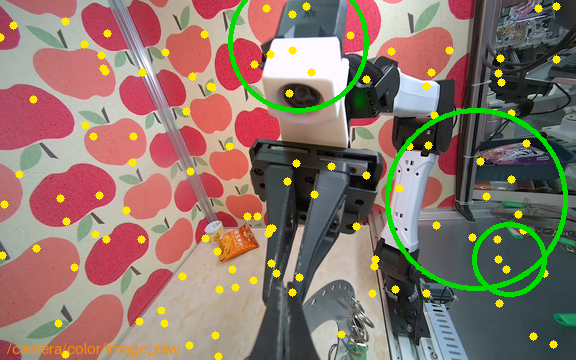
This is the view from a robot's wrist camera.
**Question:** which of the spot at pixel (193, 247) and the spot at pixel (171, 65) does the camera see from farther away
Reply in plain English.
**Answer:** The spot at pixel (193, 247), I'd say.

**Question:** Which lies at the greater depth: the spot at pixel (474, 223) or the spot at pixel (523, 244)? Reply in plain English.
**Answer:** The spot at pixel (474, 223) lies farther out.

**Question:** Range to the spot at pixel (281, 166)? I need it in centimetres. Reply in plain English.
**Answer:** I'd estimate 14.7 cm.

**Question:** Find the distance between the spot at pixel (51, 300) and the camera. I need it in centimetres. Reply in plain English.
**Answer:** The depth is 49.1 cm.

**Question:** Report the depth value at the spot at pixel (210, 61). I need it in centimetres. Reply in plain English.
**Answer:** The spot at pixel (210, 61) sits about 70.1 cm away.

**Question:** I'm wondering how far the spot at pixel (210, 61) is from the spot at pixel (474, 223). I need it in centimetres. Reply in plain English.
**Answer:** 98.6 cm

